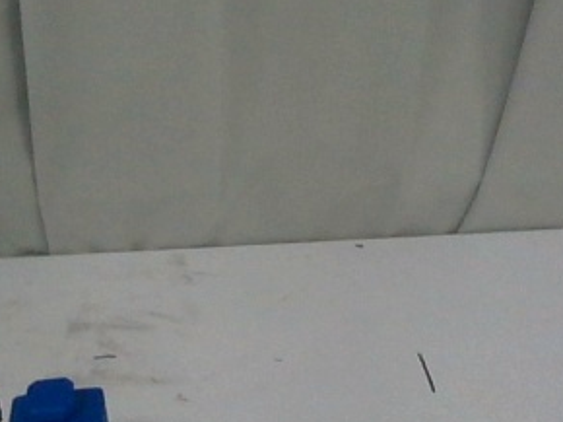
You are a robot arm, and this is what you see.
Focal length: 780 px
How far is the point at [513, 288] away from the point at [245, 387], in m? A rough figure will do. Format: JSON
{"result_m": 0.23}
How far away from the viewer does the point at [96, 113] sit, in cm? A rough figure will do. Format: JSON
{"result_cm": 53}
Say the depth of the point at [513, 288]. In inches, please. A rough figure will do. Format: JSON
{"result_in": 23}
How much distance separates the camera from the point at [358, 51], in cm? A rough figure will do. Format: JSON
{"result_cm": 53}
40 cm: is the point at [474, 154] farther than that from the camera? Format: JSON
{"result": true}
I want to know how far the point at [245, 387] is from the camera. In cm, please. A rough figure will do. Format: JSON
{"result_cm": 48}
